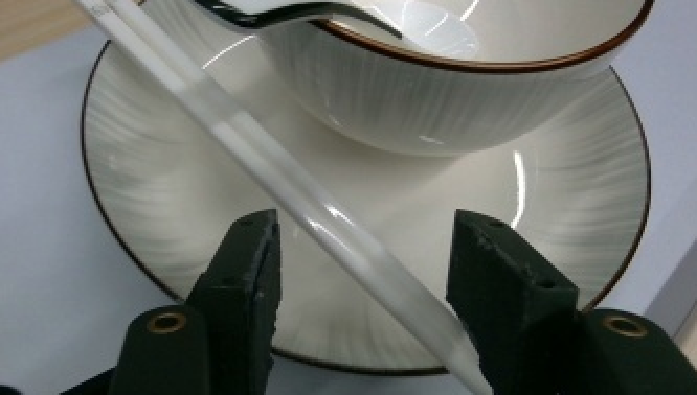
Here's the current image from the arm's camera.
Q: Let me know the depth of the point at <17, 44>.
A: The point at <17, 44> has a depth from the camera of 21.3 cm.
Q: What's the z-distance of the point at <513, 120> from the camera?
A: The camera depth at the point at <513, 120> is 11.8 cm.
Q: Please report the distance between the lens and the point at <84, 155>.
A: The point at <84, 155> is at a depth of 12.5 cm.
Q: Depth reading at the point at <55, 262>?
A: Seen from the camera, the point at <55, 262> lies at a depth of 14.2 cm.
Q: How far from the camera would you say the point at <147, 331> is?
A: The point at <147, 331> appears at a camera distance of 6.2 cm.
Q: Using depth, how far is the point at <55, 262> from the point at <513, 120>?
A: The straight-line distance between the point at <55, 262> and the point at <513, 120> is 14.5 cm.
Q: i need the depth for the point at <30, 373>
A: The camera is separated from the point at <30, 373> by 12.4 cm.
